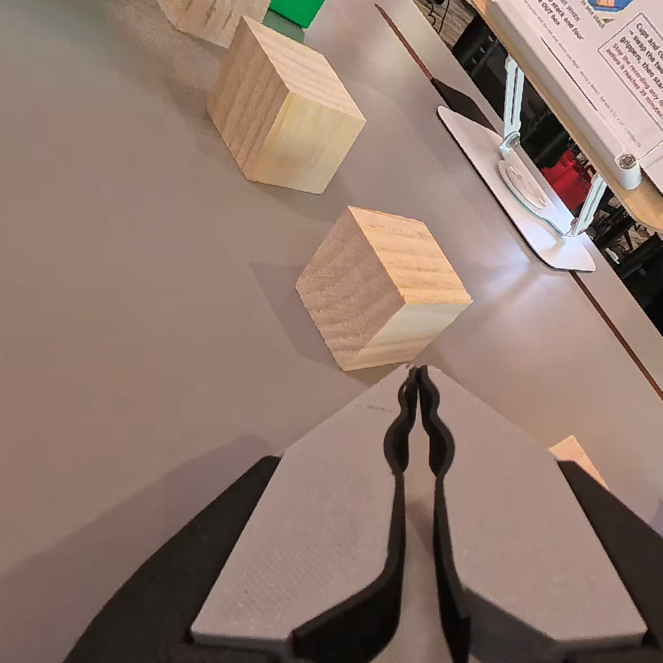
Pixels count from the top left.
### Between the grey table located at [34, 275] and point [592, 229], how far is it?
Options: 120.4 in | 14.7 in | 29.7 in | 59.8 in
120.4 in

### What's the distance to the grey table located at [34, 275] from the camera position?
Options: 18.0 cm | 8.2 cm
18.0 cm

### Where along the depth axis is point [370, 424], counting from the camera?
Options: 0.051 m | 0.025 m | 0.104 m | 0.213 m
0.104 m

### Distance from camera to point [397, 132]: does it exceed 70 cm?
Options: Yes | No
No

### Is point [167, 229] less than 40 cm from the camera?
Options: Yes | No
Yes

